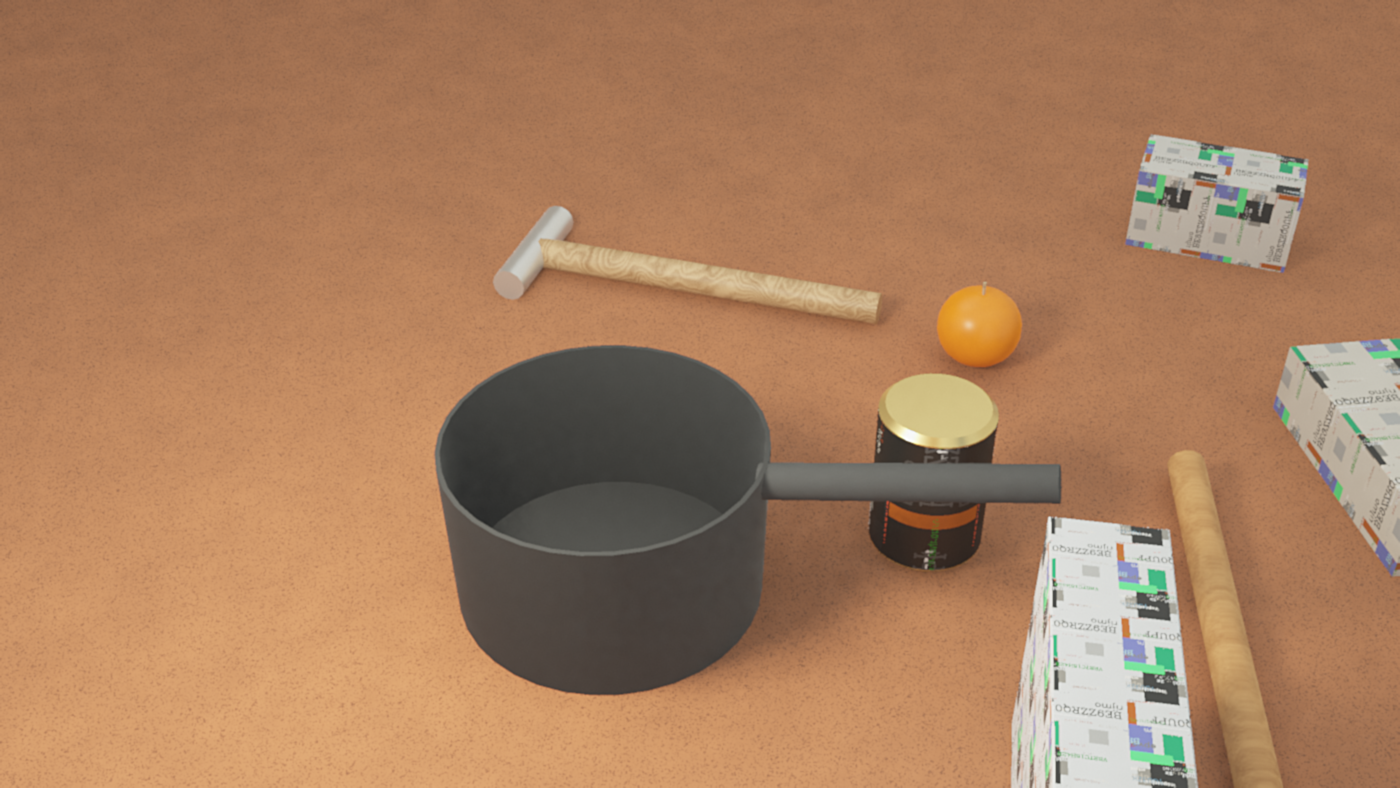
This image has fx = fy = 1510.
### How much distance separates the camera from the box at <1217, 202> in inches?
49.1 in from the camera.

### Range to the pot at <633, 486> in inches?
The pot at <633, 486> sits about 40.9 in away.

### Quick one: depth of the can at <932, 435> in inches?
Depth: 35.9 in.

